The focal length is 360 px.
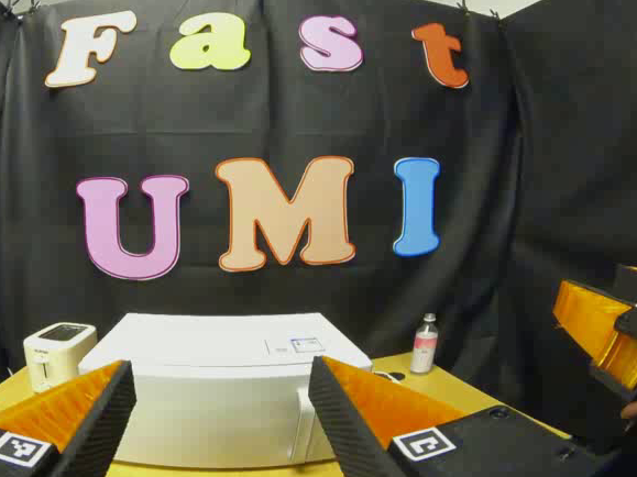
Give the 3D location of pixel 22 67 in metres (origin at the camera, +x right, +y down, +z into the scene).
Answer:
(-0.833, -0.572, 0.634)

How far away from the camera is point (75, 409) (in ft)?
0.292

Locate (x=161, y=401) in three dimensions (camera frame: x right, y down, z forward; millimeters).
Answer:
(-183, 249, 379)

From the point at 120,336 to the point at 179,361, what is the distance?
134mm

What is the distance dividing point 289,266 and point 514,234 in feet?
2.451

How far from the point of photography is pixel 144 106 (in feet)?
2.479

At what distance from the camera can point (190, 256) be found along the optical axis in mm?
792

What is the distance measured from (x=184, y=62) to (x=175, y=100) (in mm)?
150

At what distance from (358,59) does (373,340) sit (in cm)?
90.3

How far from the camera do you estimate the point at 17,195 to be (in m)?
0.654

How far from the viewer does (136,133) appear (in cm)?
75.0

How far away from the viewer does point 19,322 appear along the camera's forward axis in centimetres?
65.5

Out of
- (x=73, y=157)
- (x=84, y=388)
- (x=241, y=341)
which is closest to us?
(x=84, y=388)

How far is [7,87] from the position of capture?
0.619 metres

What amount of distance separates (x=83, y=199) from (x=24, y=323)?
43.6 cm

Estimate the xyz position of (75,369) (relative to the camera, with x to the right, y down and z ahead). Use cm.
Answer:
(-46.8, 33.1, 55.1)

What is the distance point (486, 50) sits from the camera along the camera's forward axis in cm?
104.5

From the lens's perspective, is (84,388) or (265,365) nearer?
(84,388)

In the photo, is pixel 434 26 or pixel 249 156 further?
pixel 434 26

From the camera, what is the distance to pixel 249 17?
2.750 feet

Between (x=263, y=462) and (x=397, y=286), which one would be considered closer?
(x=263, y=462)

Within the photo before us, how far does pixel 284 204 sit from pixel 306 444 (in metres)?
0.602

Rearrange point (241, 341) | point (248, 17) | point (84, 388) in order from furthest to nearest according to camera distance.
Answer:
1. point (248, 17)
2. point (241, 341)
3. point (84, 388)
